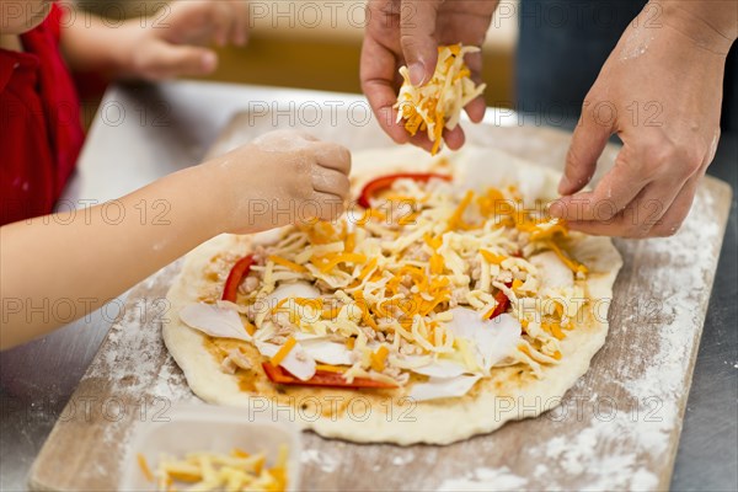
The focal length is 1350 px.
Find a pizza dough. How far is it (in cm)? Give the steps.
Location: (395, 402)
Edge pixels: (177, 362), (609, 295)
Span in the image = sqrt((609 - 177)^2 + (362 - 295)^2) = 437 px
True span ≈ 28.8 cm
Depth = focal length * true span / span in the image = 1350 * 28.8 / 437 = 89.0 cm
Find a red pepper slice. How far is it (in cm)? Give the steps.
Location: (319, 379)
Edge pixels: (265, 372), (396, 386)
Span in the image = sqrt((396 - 265)^2 + (386 - 372)^2) = 132 px
True span ≈ 8.6 cm
Depth = focal length * true span / span in the image = 1350 * 8.6 / 132 = 88.0 cm
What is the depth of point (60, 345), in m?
0.971
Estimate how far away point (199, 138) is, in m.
1.198
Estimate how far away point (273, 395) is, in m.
0.879
